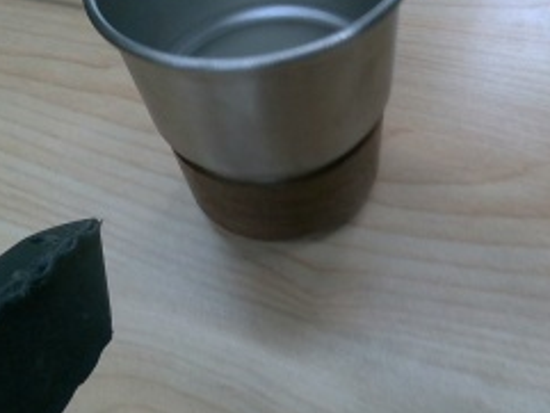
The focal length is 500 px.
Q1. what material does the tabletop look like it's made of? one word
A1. wood

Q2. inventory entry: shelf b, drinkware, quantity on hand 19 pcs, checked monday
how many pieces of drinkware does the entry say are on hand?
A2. 19 pcs

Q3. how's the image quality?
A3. dim and a bit blurry

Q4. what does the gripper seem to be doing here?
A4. it seems to be reaching toward a metal cup, maybe to pick it up.

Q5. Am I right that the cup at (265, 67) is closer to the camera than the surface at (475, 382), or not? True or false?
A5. True.

